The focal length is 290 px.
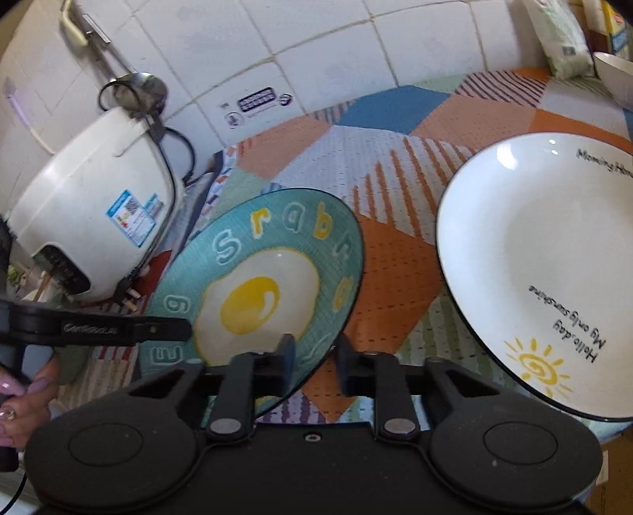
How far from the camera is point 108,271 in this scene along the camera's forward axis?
1.005 feet

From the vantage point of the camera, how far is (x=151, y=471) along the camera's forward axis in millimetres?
39

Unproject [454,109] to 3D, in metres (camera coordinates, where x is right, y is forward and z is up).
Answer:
(0.168, 0.279, 0.195)

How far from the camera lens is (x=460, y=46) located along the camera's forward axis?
290 millimetres

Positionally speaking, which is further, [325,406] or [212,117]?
[212,117]

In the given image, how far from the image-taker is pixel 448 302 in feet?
0.518

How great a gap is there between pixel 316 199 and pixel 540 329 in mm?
167

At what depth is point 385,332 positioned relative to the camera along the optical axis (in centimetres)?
16.5

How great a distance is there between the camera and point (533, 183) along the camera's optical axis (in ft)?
0.502

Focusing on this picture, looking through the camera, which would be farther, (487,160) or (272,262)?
(272,262)

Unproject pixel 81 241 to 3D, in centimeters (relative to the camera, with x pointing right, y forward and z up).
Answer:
(-27.4, 26.9, 4.0)

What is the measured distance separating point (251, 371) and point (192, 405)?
0.068 feet

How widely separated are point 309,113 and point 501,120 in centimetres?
28.4

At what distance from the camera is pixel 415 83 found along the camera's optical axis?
1.148 ft

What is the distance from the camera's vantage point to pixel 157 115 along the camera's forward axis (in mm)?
367

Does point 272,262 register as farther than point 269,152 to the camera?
No

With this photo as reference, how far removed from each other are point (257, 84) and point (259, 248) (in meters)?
0.311

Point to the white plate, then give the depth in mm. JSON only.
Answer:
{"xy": [534, 269], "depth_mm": 133}
